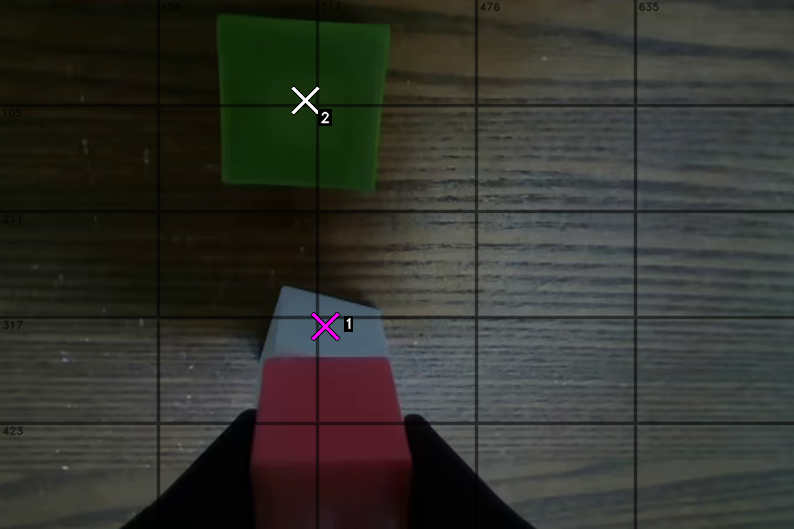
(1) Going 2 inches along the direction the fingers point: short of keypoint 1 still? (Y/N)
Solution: N.
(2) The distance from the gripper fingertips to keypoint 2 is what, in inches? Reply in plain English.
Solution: 2.6 inches.
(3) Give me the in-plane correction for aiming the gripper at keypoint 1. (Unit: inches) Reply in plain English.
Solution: Move the gripper 0.1 inches to the left and 0.5 inches up.
